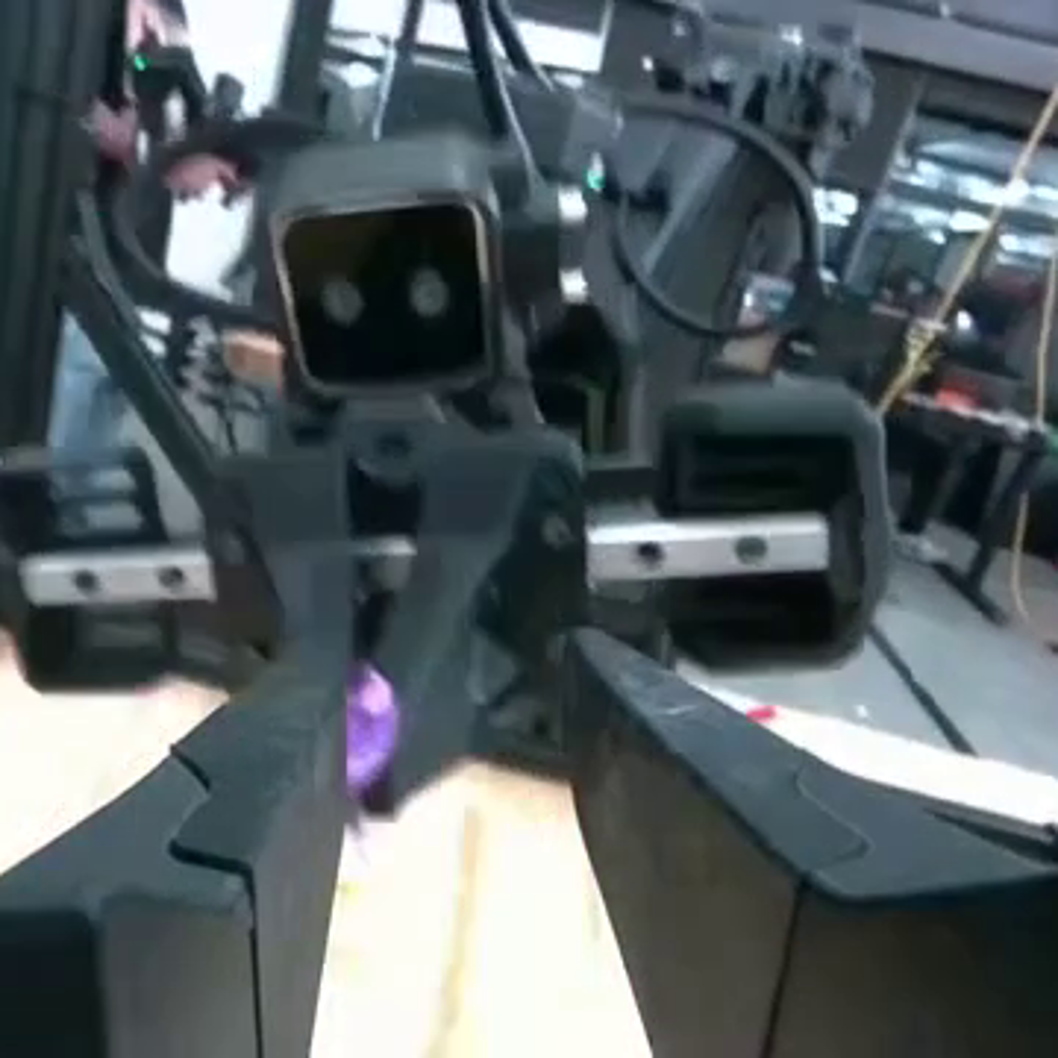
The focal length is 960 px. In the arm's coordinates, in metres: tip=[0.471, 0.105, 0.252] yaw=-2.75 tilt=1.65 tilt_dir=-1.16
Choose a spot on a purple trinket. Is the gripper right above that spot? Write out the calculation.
Purple trinket: at (371, 721)
Spot straight below the gripper: below the picture
Offset right in the picture ≈ -0.010 m
Offset up in the picture ≈ 0.015 m
Picture right, in the arm's axes = (cos(yaw), sin(yaw)) = (cos(-2.75), sin(-2.75)) = (-0.924, -0.382)
Picture up, in the arm's axes = (-sin(yaw), cos(yaw)) = (0.382, -0.924)
Move = offset right · picture right + offset up · picture up = -0.010 · (-0.924, -0.382) + 0.015 · (0.382, -0.924) = (0.015, -0.010) m
Target = tip + move = (0.471, 0.105) + (0.015, -0.010) = (0.486, 0.095) m
Length of the move = √(0.015² + (-0.010)²) = 0.018 m
Lined up (within 0.02 m)? 0.018 < 0.02, so yes
